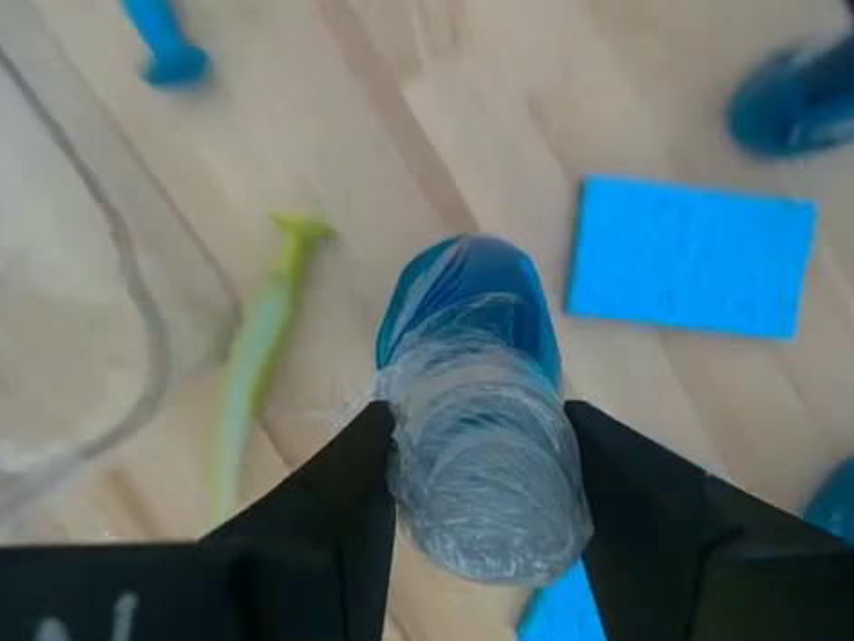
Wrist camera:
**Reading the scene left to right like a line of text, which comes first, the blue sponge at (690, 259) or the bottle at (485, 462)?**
the bottle

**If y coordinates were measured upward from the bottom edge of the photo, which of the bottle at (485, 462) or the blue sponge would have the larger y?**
the blue sponge

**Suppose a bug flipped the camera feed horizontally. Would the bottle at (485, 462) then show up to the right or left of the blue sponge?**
right

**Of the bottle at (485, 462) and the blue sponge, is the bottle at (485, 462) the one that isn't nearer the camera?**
no

